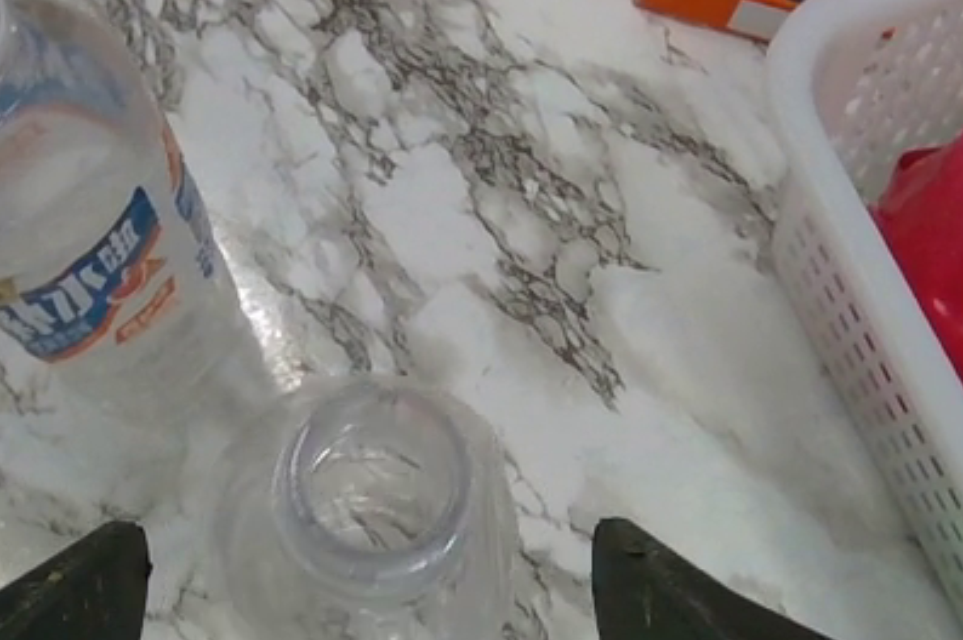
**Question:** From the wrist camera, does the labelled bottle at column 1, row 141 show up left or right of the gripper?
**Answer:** left

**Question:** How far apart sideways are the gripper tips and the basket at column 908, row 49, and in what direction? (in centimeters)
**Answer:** 16.5 centimeters right

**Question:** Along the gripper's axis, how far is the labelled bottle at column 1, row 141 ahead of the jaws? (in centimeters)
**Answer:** about 8.2 centimeters

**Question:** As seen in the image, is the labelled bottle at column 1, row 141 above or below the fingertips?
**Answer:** above

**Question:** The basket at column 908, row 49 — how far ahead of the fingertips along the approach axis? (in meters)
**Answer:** about 0.196 meters

